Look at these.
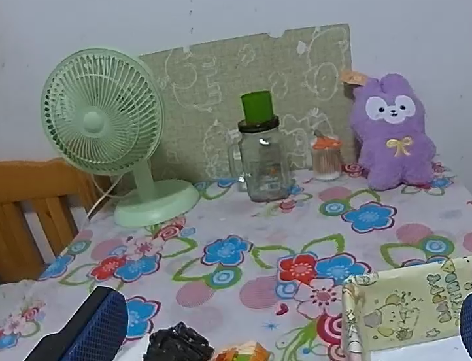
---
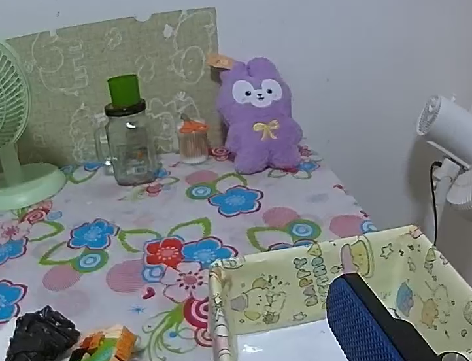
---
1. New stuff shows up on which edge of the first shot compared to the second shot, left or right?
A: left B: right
A
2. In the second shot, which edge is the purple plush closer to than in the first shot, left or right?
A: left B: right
A
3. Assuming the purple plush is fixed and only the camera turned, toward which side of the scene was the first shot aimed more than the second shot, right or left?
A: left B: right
A
